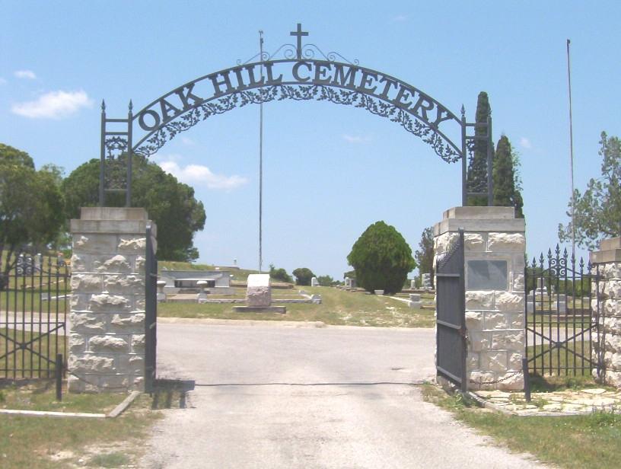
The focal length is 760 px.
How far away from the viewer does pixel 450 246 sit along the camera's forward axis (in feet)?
37.9

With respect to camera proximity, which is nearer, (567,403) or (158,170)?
(567,403)

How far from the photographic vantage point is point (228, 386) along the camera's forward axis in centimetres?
1214

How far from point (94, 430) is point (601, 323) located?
7.99 m

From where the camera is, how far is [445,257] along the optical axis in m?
11.8

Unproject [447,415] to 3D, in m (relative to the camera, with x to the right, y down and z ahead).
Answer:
(1.77, 2.35, 9.88)

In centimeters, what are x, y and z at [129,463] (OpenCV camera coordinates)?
(-175, 221, 737)

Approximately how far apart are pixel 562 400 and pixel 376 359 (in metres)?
5.22

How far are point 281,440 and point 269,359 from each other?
21.8 feet

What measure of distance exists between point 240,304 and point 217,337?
988 cm

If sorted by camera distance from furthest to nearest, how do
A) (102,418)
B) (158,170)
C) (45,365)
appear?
(158,170), (45,365), (102,418)

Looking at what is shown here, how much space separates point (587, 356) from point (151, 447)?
31.3 ft

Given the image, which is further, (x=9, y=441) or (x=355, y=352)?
(x=355, y=352)

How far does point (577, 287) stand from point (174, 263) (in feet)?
106

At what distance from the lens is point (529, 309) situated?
90.2 feet

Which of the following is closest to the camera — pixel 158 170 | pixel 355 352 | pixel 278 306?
pixel 355 352

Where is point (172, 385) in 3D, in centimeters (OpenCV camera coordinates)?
(-218, 239, 1202)

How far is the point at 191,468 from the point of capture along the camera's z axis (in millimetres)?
7234

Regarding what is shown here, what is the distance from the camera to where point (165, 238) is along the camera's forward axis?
235 feet

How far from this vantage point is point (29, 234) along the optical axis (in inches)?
1583

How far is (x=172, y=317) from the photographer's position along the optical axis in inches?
947

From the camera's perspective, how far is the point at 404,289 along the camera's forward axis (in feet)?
173

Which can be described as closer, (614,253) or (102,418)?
(102,418)
